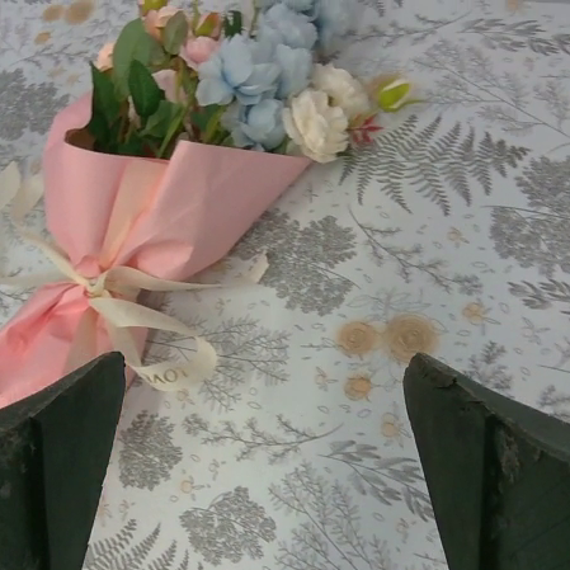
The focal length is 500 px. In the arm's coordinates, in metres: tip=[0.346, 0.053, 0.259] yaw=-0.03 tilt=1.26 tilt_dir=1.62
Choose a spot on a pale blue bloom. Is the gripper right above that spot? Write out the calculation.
Pale blue bloom: at (241, 72)
Going straight down, the gripper lands at: (340, 443)
Error right in the picture ≈ -0.048 m
Error up in the picture ≈ 0.260 m
Picture right, in the arm's axes = (cos(yaw), sin(yaw)) = (cos(-0.03), sin(-0.03)) = (1.000, -0.030)
Picture up, in the arm's axes = (-sin(yaw), cos(yaw)) = (0.030, 1.000)
Move = error right × picture right + error up × picture up = -0.048 × (1.000, -0.030) + 0.260 × (0.030, 1.000) = (-0.040, 0.261) m
Target = tip + move = (0.346, 0.053) + (-0.040, 0.261) = (0.306, 0.314) m
Length of the move = √((-0.040)² + 0.261²) = 0.264 m
Lined up (within 0.02 m)? 0.264 ≥ 0.02, so no
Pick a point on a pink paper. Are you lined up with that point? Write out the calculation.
Pink paper: at (208, 193)
Going straight down, the gripper lands at: (340, 443)
Error right in the picture ≈ -0.079 m
Error up in the picture ≈ 0.175 m
Picture right, in the arm's axes = (cos(yaw), sin(yaw)) = (cos(-0.03), sin(-0.03)) = (1.000, -0.030)
Picture up, in the arm's axes = (-sin(yaw), cos(yaw)) = (0.030, 1.000)
Move = error right × picture right + error up × picture up = -0.079 × (1.000, -0.030) + 0.175 × (0.030, 1.000) = (-0.074, 0.177) m
Target = tip + move = (0.346, 0.053) + (-0.074, 0.177) = (0.272, 0.230) m
Length of the move = √((-0.074)² + 0.177²) = 0.192 m
Lined up (within 0.02 m)? 0.192 ≥ 0.02, so no
